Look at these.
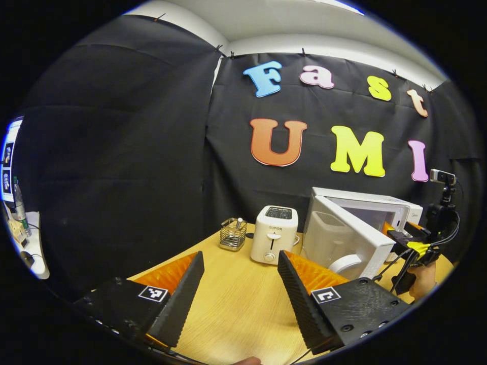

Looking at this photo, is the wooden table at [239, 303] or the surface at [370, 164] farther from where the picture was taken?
the surface at [370, 164]
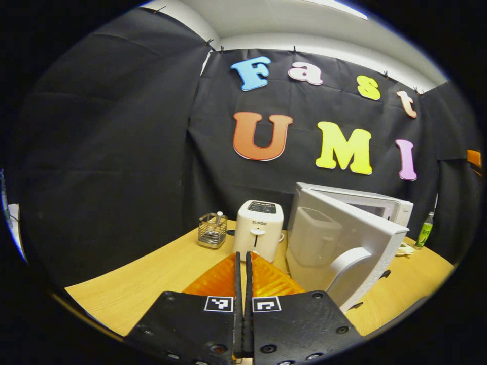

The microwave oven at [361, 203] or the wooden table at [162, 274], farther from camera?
the microwave oven
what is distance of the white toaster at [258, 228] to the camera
about 14.6 inches
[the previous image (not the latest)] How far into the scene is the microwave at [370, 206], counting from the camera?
about 14.4 inches
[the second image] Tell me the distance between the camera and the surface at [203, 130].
about 32.5 inches
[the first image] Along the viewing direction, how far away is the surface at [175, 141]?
about 29.6 inches
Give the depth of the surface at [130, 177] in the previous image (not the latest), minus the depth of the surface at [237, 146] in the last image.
-8.6 inches
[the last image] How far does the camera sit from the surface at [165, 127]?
about 27.8 inches
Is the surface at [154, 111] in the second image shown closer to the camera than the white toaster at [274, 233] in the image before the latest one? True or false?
false
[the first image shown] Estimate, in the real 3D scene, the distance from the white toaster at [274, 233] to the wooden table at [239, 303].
about 8.8 inches
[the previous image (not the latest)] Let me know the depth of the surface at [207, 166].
about 35.9 inches
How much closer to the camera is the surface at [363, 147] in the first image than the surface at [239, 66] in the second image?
5.4 inches
